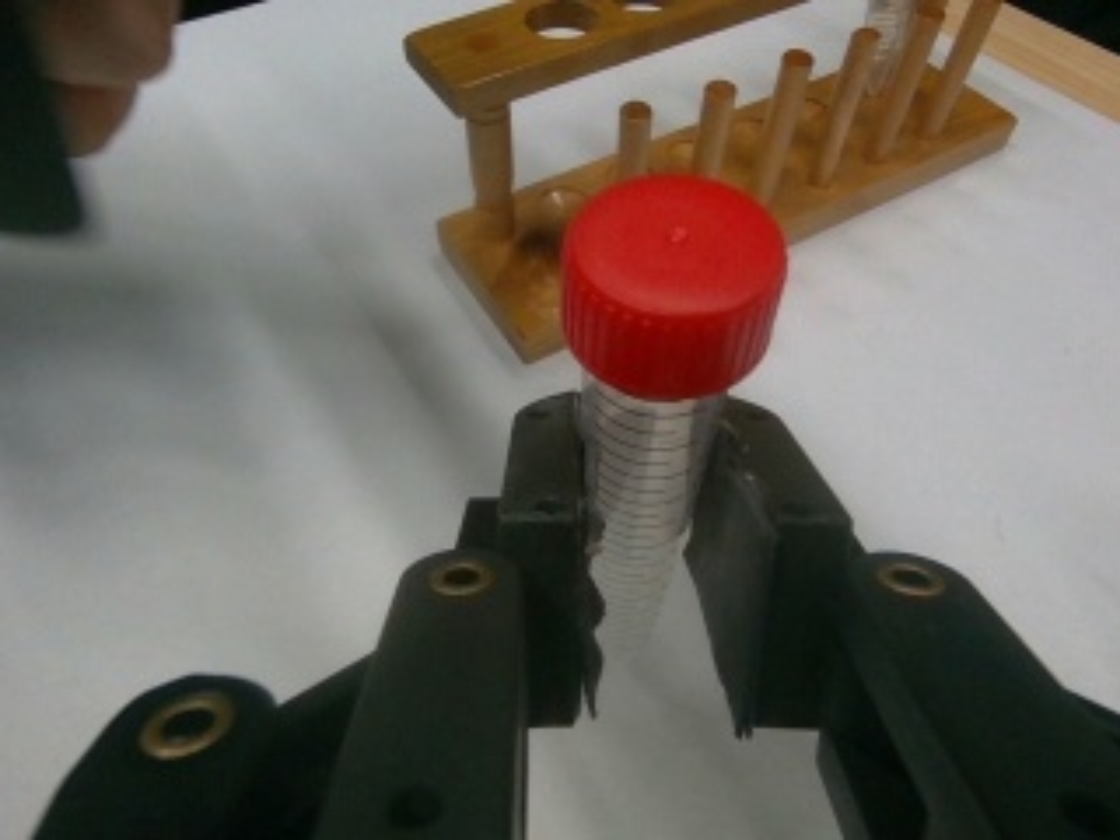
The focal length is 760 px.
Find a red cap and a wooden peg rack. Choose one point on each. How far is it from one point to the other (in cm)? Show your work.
Red cap: at (673, 250), depth ≈ 5.6 cm
Wooden peg rack: at (827, 148), depth ≈ 27.6 cm
Offset across the image ≈ 12.3 cm
Depth offset = 27.6 − 5.6 = 22.0 cm
Straight-line distance = √(offset across the image² + depth offset²) = √(12.3² + 22.0²) = 25.2 cm
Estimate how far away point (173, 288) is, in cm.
27.9
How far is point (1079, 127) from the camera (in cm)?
33.9
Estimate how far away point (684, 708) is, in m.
0.19
